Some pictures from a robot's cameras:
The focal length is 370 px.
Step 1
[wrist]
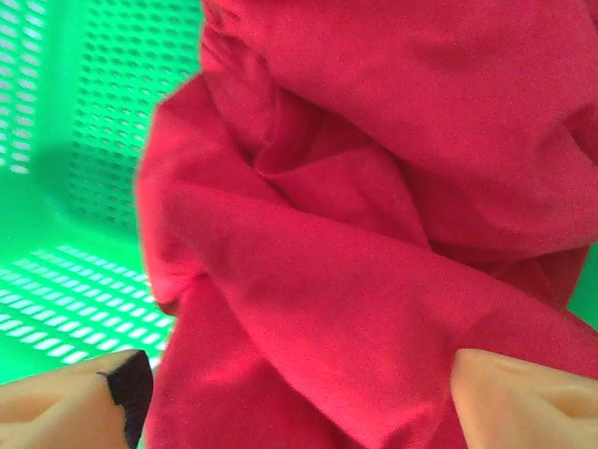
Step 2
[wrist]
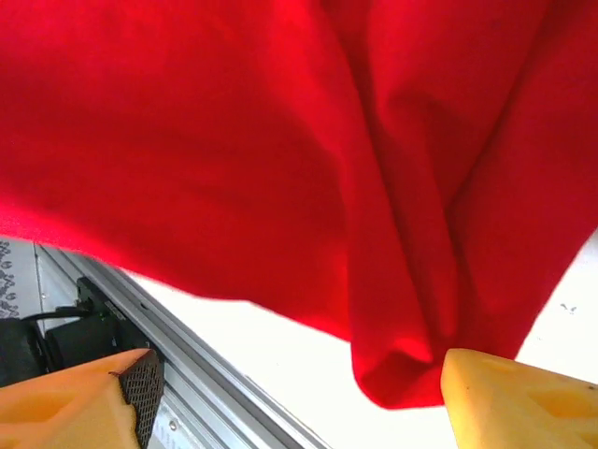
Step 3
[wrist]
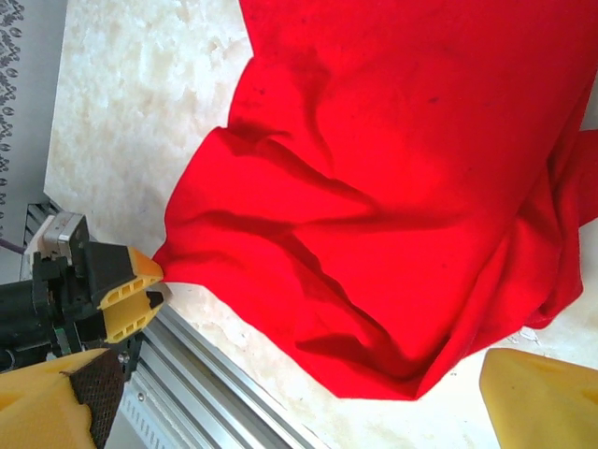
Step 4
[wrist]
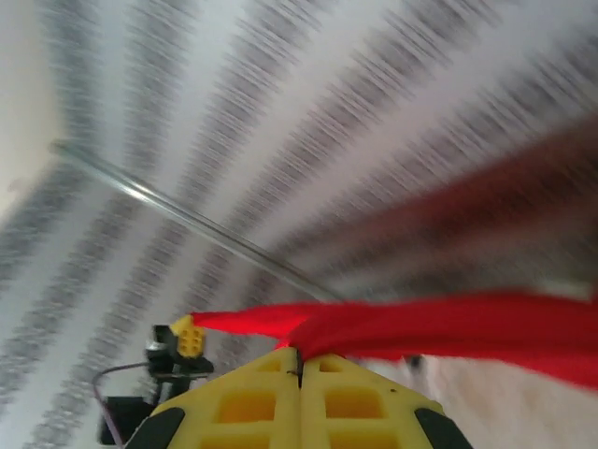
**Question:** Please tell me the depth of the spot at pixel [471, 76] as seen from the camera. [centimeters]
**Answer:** About 39.6 cm.

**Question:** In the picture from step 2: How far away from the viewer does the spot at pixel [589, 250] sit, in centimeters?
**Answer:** 12.6 cm from the camera.

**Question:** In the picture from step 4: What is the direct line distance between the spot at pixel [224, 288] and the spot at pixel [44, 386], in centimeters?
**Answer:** Roughly 42.3 cm.

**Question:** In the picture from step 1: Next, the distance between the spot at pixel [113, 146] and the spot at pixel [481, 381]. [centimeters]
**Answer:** Around 22.8 cm.

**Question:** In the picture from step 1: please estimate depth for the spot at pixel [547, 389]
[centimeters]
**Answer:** Around 7.0 cm.

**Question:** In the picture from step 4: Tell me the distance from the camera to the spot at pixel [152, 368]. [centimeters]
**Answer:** Approximately 57.4 cm.

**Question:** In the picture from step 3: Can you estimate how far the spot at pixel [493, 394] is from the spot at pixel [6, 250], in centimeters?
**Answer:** They're about 80.0 cm apart.

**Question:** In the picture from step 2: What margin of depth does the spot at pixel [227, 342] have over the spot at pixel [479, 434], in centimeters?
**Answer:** 20.6 cm farther.

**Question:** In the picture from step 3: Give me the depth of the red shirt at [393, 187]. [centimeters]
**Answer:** It's about 20.0 cm away.

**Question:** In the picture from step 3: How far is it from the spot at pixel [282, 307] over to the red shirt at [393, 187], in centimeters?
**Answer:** approx 11.3 cm

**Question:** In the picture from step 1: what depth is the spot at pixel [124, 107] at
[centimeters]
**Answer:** It's about 22.0 cm away.

